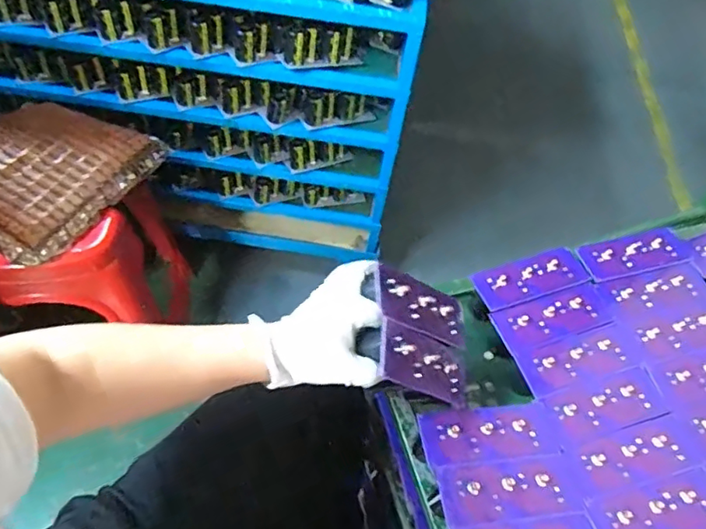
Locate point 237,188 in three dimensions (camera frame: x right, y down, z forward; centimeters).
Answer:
(-25.1, -16.5, 120.7)

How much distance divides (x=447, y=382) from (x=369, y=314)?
0.117 meters

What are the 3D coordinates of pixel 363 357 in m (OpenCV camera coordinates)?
(0.009, 0.083, 0.501)

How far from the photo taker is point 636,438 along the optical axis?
0.584m

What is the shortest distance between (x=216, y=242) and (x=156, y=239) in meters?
0.132

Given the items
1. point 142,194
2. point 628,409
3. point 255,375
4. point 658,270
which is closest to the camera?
point 255,375

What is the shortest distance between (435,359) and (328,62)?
1.920 ft

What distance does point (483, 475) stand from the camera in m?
0.544

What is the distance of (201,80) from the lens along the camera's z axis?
979mm

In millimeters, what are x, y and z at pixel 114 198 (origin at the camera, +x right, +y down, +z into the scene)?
(-389, -107, 895)

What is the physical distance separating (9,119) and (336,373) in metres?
0.855

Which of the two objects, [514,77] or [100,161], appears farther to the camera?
[514,77]

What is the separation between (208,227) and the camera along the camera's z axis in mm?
1265

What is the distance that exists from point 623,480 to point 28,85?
1.152 metres

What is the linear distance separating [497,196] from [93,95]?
1061 mm

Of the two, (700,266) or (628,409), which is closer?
(628,409)

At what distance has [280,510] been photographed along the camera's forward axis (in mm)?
613

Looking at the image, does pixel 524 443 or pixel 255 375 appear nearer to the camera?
pixel 255 375

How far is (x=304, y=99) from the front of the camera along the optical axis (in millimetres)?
996

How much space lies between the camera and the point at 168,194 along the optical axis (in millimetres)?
1199

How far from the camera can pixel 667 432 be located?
1.935 feet

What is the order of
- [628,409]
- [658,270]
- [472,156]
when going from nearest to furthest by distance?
[628,409], [658,270], [472,156]

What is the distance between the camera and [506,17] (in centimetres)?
190.0
